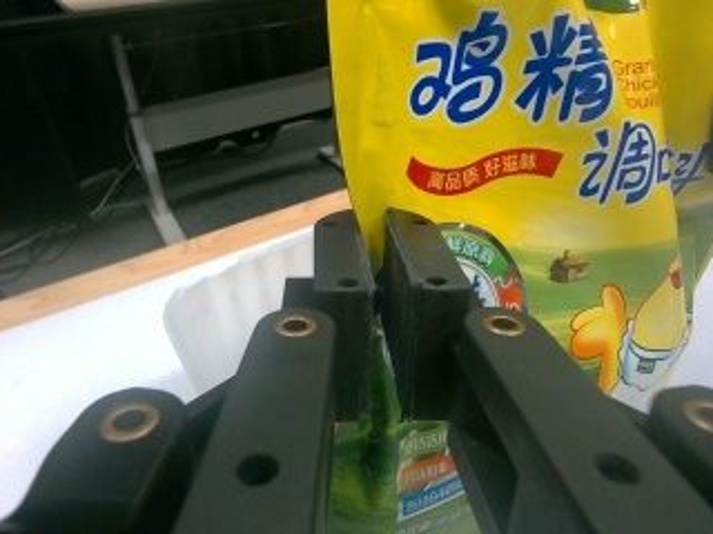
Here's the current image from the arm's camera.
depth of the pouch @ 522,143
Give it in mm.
about 105mm
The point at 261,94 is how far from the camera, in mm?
about 1762mm
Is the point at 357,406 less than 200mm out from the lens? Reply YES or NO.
YES
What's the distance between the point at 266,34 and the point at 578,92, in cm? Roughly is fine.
about 197cm
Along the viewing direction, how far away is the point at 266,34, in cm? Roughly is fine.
about 183cm
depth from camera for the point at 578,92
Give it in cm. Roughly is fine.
about 10cm
